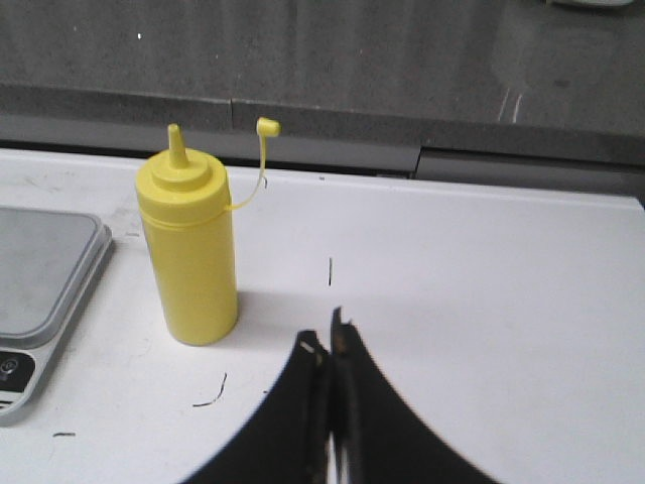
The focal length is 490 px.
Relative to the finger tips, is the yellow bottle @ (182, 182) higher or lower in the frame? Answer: Higher.
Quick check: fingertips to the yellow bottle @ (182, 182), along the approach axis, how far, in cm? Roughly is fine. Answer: 21 centimeters.
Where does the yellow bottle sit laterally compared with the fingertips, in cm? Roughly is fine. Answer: 9 centimeters to the left.
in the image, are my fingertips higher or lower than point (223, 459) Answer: Higher.
